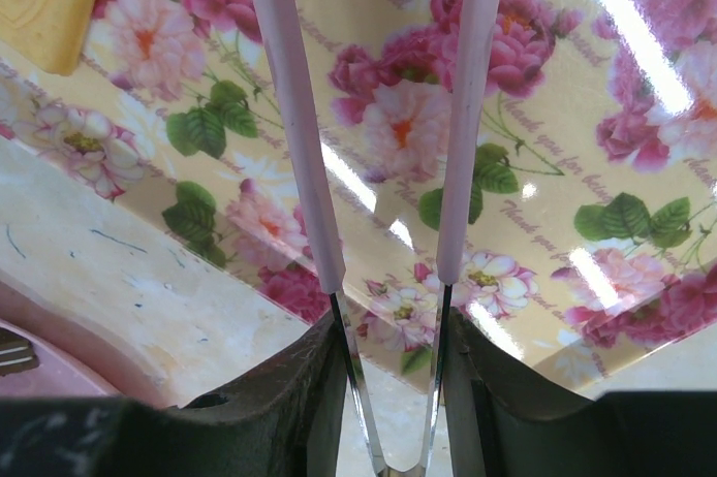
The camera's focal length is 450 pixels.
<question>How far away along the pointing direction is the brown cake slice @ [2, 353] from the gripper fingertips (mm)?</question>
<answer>28 mm.</answer>
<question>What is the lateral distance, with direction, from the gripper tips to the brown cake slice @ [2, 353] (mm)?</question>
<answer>209 mm to the left.</answer>
